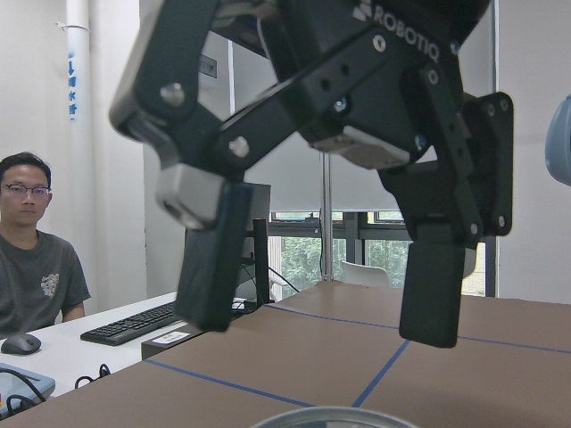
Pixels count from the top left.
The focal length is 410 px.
I want the one farther from the camera, the spot at (103, 41) or the spot at (292, 76).
The spot at (103, 41)
In this picture, how far from the camera is the person (cm)? Round it. Don't guess: give not visible if it isn't shown.
154 cm
